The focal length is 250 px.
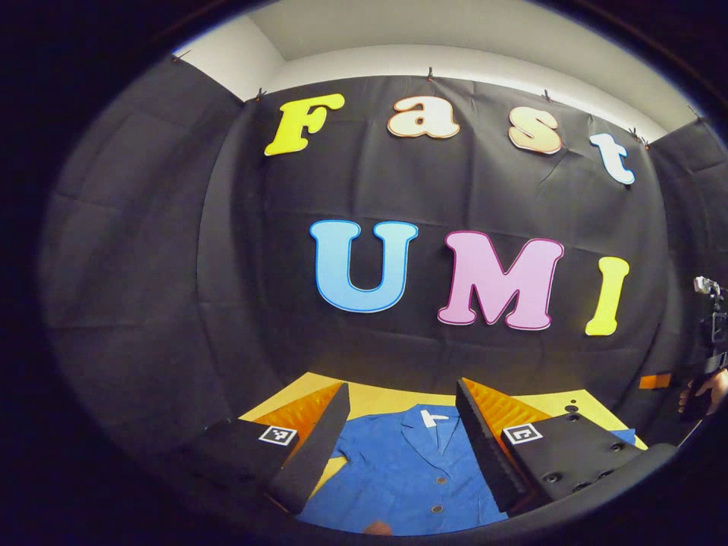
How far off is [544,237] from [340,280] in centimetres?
63.3

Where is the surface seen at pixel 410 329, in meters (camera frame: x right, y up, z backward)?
(0.139, -0.196, -0.708)

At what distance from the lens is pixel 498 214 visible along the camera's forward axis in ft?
1.933

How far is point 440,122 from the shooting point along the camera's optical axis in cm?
64.1

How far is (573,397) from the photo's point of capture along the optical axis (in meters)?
0.483

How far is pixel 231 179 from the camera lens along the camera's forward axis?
0.843 meters

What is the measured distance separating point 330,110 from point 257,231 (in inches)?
24.28

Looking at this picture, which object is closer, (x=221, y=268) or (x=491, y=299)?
(x=491, y=299)

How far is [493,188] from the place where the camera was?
23.13 inches

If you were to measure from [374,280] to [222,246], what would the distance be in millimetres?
631

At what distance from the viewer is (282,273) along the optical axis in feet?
2.770

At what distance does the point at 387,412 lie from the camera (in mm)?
618

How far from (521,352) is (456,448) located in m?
0.383

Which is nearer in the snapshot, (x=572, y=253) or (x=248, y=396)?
(x=572, y=253)

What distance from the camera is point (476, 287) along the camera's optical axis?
62.3cm

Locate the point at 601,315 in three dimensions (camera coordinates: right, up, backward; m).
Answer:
(0.703, -0.145, -0.452)

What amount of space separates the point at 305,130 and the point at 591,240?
109.0 cm

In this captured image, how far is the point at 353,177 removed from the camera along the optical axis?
735 millimetres

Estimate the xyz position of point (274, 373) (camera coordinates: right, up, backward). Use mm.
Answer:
(-419, -500, -953)

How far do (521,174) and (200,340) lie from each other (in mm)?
1280

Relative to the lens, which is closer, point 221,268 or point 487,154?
point 487,154
